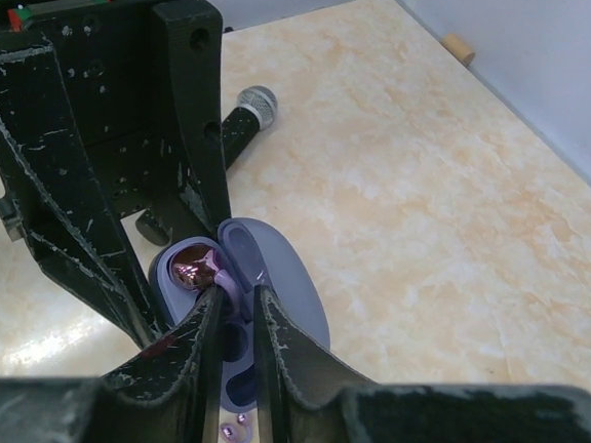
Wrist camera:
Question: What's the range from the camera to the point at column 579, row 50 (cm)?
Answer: 56.5 centimeters

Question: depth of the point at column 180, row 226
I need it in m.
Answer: 0.182 meters

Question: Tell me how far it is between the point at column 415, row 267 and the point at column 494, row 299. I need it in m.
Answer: 0.084 meters

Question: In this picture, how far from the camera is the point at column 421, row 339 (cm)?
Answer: 43.5 centimeters

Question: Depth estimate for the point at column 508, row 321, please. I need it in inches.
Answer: 18.1 inches

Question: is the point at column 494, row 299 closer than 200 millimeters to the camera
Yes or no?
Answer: No

